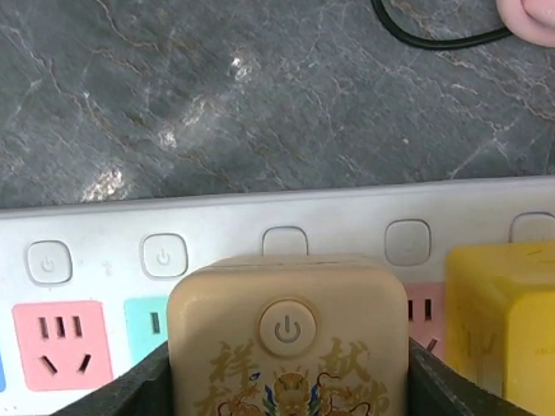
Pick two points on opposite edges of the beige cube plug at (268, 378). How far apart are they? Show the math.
True span: about 5.4 cm
Opposite edges: (173, 382), (404, 374)
Span in the image = sqrt((404 - 173)^2 + (382 - 374)^2) = 231 px
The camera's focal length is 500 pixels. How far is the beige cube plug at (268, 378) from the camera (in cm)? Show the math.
Depth = focal length * true span / span in the image = 500 * 5.4 / 231 = 11.7 cm
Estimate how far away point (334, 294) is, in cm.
11.1
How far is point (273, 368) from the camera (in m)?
0.114
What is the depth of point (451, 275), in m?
0.160
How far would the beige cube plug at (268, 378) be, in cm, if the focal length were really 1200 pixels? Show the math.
Depth = focal length * true span / span in the image = 1200 * 5.4 / 231 = 28.1 cm
